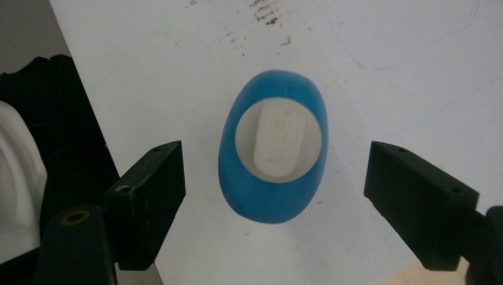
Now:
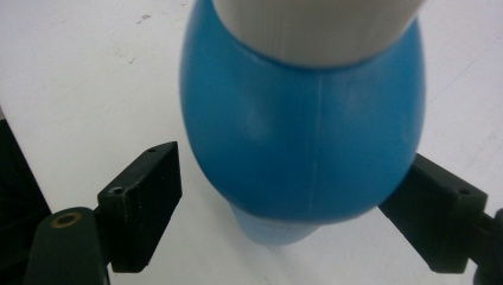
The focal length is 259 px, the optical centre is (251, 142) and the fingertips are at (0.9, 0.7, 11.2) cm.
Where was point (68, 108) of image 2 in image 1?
[124, 75]
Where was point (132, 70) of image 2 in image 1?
[176, 52]
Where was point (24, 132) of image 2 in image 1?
[92, 88]
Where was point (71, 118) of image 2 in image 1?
[126, 84]
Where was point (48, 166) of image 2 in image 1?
[109, 119]
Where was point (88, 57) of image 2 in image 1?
[142, 33]
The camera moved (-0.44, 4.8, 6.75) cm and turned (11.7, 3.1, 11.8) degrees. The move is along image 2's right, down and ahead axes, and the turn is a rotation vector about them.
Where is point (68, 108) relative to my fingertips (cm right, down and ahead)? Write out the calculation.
Match in image 1: (124, 75)
Lens distortion: small
Without the rotation = (124, 75) rotated by (-11.7, -3.1, -11.8) degrees = (103, 157)
Shift in y = 157 - 108 = 49 px
Pixels from centre = 157 - 142 = 15 px
Depth = (focal length * move down - pixels from centre * move ahead) / shift = (259 * 4.8 - 15 * 6.75) / 49 = (1243.2 - 101.25) / 49 = 1141.95 / 49 = 23.3 cm
Right of the camera = (x - centre x) * depth / focal length = (68 - 251) * 23.3 / 259 = -16.5 cm
Down from the camera = (y - centre y) * depth / focal length = (108 - 142) * 23.3 / 259 = -3.1 cm
From the fingertips = (right, down, depth) - fingertips = (-16.5, -3.1, 23.3) - (0.9, 0.7, 11.2) = (-17.4, -3.8, 12.1) cm
Between the fingers? no
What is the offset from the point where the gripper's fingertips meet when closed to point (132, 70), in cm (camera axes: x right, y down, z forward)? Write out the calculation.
Match in image 1: (176, 52)
Lens distortion: small
Without the rotation = (176, 52) rotated by (-11.7, -3.1, -11.8) degrees = (153, 125)
Shift in y = 125 - 70 = 55 px
Pixels from centre = 125 - 142 = -17 px
Depth = (focal length * move down - pixels from centre * move ahead) / shift = (259 * 4.8 - (-17) * 6.75) / 55 = (1243.2 - (-114.75)) / 55 = 1357.95 / 55 = 24.7 cm
Right of the camera = (x - centre x) * depth / focal length = (132 - 251) * 24.7 / 259 = -11.3 cm
Down from the camera = (y - centre y) * depth / focal length = (70 - 142) * 24.7 / 259 = -6.9 cm
From the fingertips = (right, down, depth) - fingertips = (-11.3, -6.9, 24.7) - (0.9, 0.7, 11.2) = (-12.2, -7.6, 13.5) cm
Between the fingers? no
